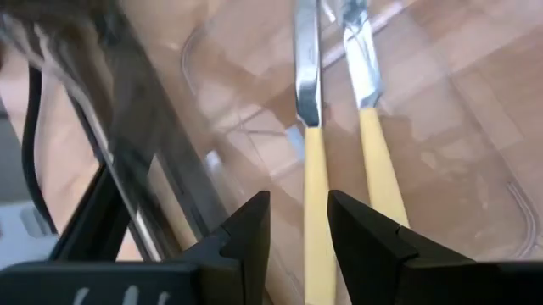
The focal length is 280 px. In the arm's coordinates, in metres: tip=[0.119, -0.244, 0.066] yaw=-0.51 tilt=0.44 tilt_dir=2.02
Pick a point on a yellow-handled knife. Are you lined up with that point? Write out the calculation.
Yellow-handled knife: pixel (313, 183)
Where the gripper would land: (332, 172)
Error right in the picture: about -0.011 m
Error up in the picture: about -0.006 m
Picture right, in the arm's axes = (cos(yaw), sin(yaw)) = (cos(-0.51), sin(-0.51)) = (0.873, -0.488)
Picture up, in the arm's axes = (-sin(yaw), cos(yaw)) = (0.488, 0.873)
Move = error right * picture right + error up * picture up = -0.011 * (0.873, -0.488) + (-0.006) * (0.488, 0.873) = (-0.013, 0.000) m
Goal = tip + move = (0.119, -0.244) + (-0.013, 0.000) = (0.106, -0.244) m
Distance to move = sqrt((-0.013)^2 + 0.000^2) = 0.013 m
Lined up (within 0.02 m)? 0.013 < 0.02, so yes
